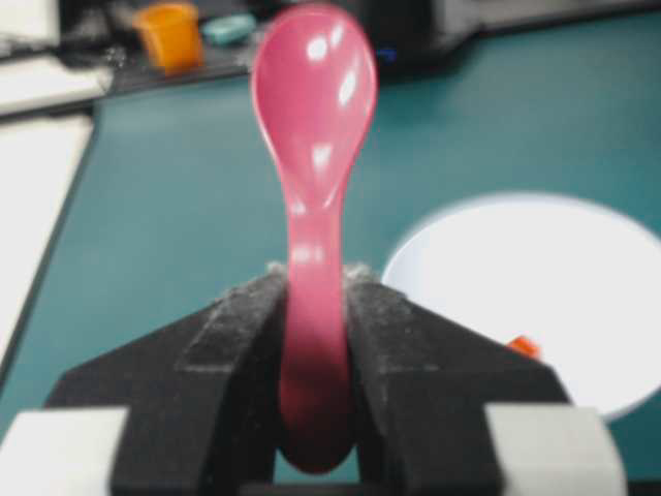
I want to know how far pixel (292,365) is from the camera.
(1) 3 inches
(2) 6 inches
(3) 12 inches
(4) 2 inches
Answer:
2
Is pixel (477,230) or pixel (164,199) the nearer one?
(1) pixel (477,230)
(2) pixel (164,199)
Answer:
1
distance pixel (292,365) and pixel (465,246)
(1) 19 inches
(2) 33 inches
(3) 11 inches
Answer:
3
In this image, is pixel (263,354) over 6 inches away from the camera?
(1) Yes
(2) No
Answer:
2
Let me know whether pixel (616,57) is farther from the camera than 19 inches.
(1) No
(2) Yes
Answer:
2
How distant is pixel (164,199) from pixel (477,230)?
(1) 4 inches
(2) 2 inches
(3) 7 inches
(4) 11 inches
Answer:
4
